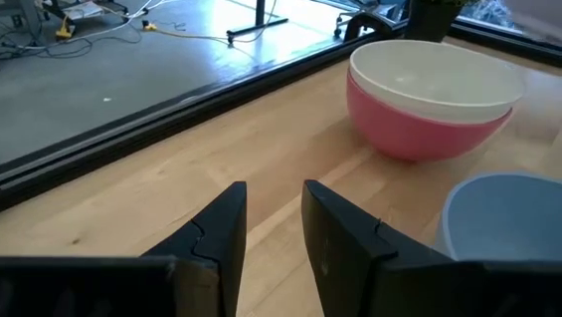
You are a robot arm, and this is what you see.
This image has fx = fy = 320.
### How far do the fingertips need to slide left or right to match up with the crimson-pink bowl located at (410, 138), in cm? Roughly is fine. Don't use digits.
fourteen centimetres to the right

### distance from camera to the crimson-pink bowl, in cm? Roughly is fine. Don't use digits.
twenty-nine centimetres

